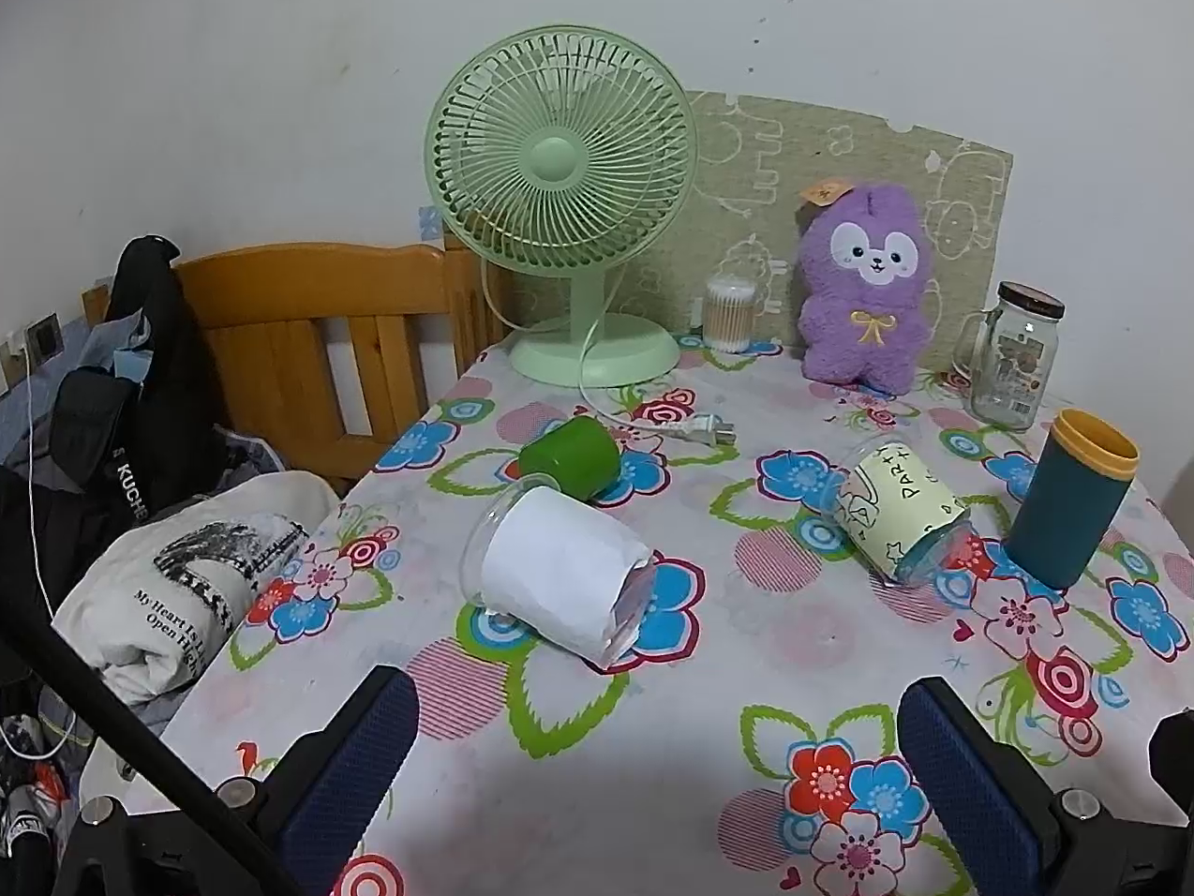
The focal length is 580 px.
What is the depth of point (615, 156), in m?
0.380
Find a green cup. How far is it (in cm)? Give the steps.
Location: (578, 455)
Edges: (549, 431), (594, 495)
Apparent size = sqrt((594 - 549)^2 + (495 - 431)^2) = 78 px
True size ≈ 5.0 cm
Distance = focal length * true size / apparent size = 580 * 5.0 / 78 = 37.2 cm
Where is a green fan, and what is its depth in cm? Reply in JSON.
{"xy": [562, 138], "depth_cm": 36.2}
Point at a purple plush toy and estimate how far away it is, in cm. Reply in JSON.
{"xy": [864, 257], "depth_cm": 50.6}
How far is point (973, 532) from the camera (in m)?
0.375
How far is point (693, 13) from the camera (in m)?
0.442
